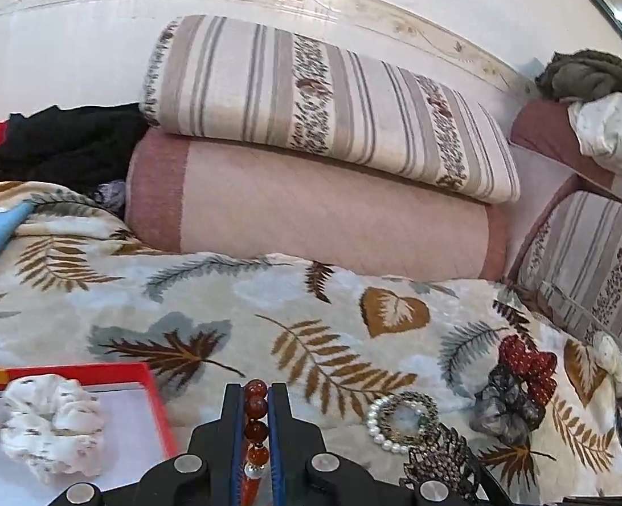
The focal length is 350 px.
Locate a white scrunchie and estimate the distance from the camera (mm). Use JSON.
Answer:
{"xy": [54, 435], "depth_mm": 150}

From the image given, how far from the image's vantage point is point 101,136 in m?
0.574

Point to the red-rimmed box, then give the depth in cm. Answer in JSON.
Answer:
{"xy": [3, 375], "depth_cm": 18.0}

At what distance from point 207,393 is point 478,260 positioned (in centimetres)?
64.4

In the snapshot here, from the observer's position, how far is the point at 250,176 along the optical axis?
22.01 inches

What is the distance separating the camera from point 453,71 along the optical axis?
83.2cm

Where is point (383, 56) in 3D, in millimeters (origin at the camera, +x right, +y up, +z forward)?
(197, 499, 780)

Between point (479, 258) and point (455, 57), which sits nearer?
point (479, 258)

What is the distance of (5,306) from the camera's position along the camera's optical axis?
0.905ft

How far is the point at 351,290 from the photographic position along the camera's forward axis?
526 mm

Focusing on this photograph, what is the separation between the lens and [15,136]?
20.12 inches

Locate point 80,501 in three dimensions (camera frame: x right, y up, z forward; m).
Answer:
(-0.049, -0.053, 0.049)

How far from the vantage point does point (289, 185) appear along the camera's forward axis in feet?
1.895

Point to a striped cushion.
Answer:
(618, 263)

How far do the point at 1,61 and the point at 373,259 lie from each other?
40.47 inches

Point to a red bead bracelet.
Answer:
(255,418)

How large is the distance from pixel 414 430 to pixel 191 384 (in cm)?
21.8

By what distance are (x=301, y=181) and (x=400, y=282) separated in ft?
0.810

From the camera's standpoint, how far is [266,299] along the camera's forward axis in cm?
44.4

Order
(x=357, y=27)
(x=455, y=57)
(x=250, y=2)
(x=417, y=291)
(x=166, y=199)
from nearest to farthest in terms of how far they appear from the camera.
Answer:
(x=166, y=199), (x=417, y=291), (x=250, y=2), (x=357, y=27), (x=455, y=57)
